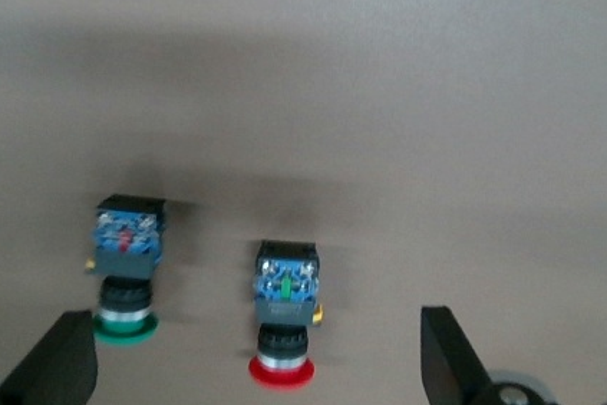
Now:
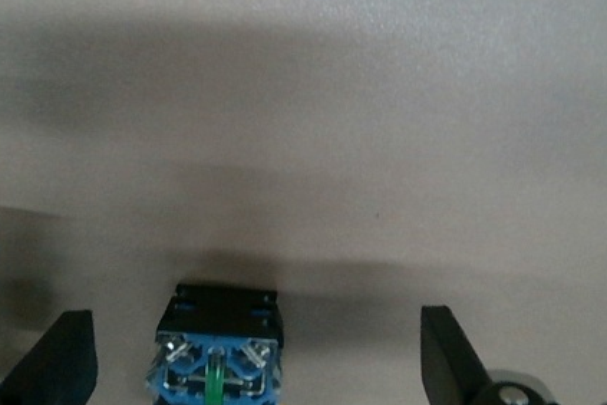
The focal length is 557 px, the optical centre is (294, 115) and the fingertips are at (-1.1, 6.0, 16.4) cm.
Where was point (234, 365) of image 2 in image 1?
[296, 276]
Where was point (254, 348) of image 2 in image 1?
[305, 267]
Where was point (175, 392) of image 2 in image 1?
[267, 289]
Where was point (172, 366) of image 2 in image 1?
[265, 276]
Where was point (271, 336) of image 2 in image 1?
[314, 261]
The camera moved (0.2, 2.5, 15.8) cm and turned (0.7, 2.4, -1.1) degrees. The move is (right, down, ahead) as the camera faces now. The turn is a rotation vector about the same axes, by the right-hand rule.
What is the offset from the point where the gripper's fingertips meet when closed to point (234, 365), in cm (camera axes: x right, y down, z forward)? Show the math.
Same point in image 1: (296, 276)
Lens distortion: small
Without the rotation = (296, 276) rotated by (-0.7, -2.4, 1.1) degrees = (269, 283)
Shift in y = 283 - 365 = -82 px
Pixels from centre = 283 - 115 = 168 px
Depth = (focal length × move down - pixels from centre × move ahead) / shift = (557 × 2.5 - 168 × 15.8) / (-82) = (1392.5 - 2654.4) / (-82) = -1261.9 / (-82) = 15.4 cm
Right of the camera = (x - centre x) × depth / focal length = (234 - 294) × 15.4 / 557 = -1.7 cm
Down from the camera = (y - centre y) × depth / focal length = (365 - 115) × 15.4 / 557 = 6.9 cm
Offset = (right, down, depth) - fingertips = (-1.7, 6.9, 15.4) - (-1.1, 6.0, 16.4) = (-0.6, 0.9, -1.0) cm
Between the fingers? yes
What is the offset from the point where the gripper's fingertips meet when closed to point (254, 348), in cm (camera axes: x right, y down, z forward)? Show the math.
Same point in image 1: (305, 267)
Lens distortion: small
Without the rotation = (305, 267) rotated by (-0.7, -2.4, 1.1) degrees = (279, 274)
Shift in y = 274 - 348 = -74 px
Pixels from centre = 274 - 115 = 159 px
Depth = (focal length × move down - pixels from centre × move ahead) / shift = (557 × 2.5 - 159 × 15.8) / (-74) = (1392.5 - 2512.2) / (-74) = -1119.7 / (-74) = 15.1 cm
Right of the camera = (x - centre x) × depth / focal length = (254 - 294) × 15.1 / 557 = -1.1 cm
Down from the camera = (y - centre y) × depth / focal length = (348 - 115) × 15.1 / 557 = 6.3 cm
Offset = (right, down, depth) - fingertips = (-1.1, 6.3, 15.1) - (-1.1, 6.0, 16.4) = (0.0, 0.3, -1.3) cm
Between the fingers? yes
